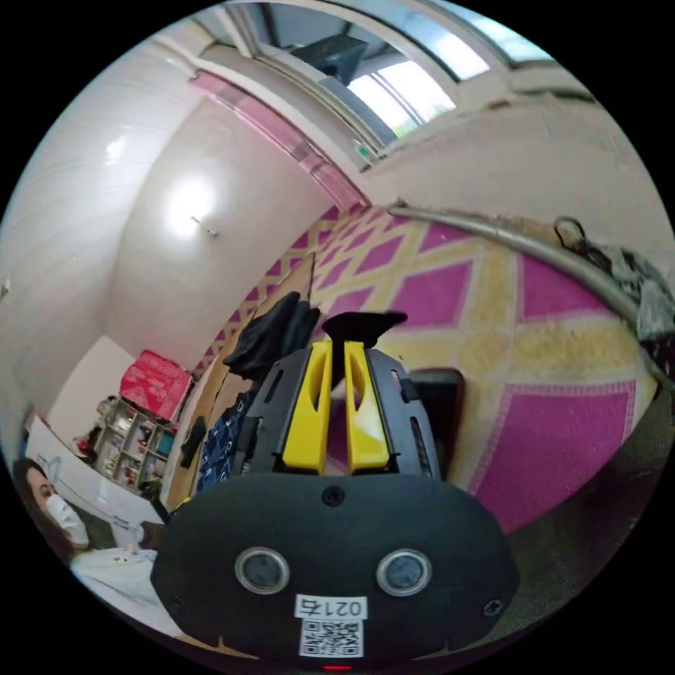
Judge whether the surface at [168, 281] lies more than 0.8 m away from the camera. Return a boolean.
true
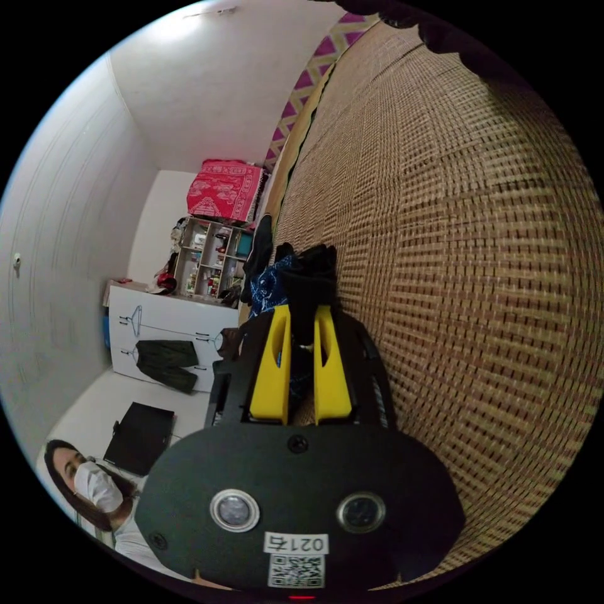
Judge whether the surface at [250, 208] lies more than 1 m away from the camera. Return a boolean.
true
